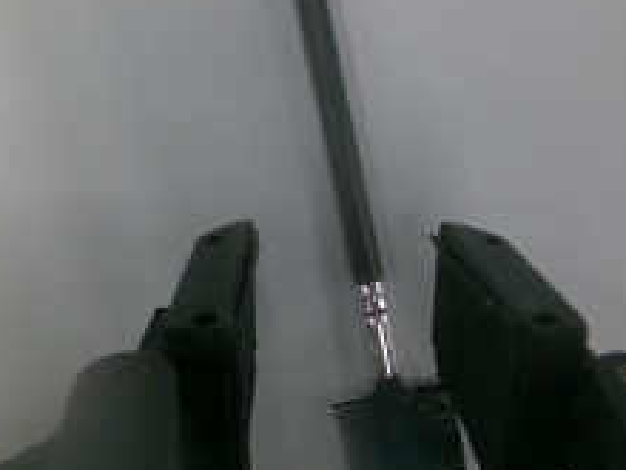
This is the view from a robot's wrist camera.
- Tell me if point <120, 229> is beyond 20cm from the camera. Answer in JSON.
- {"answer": false}
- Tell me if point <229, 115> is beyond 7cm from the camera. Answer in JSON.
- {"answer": true}
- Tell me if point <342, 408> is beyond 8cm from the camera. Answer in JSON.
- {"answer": true}
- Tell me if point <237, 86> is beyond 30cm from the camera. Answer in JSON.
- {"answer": false}
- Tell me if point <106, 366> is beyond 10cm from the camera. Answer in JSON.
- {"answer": false}
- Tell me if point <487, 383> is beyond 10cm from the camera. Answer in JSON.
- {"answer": false}
